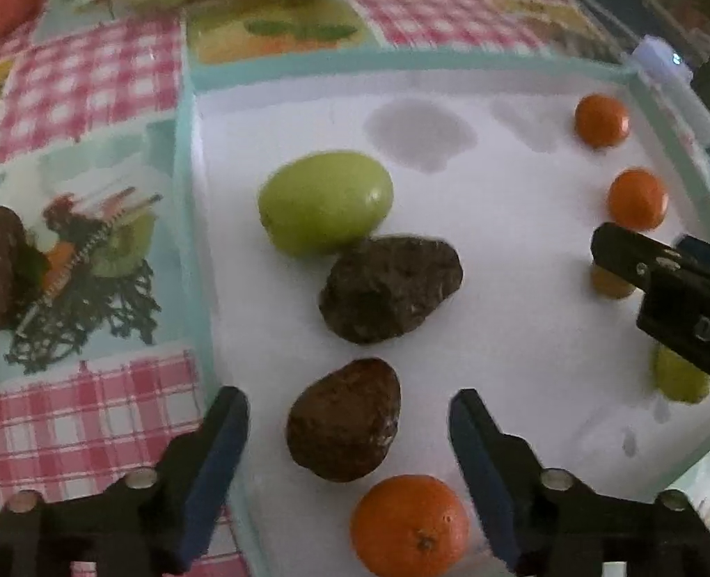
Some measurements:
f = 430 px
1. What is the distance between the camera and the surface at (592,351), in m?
0.176 m
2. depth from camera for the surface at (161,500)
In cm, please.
6.9 cm
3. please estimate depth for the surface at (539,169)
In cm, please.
20.7 cm
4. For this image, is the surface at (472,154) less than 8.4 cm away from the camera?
nope
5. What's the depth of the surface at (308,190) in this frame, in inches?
5.6 in
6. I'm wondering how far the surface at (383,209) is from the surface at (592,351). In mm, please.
118 mm
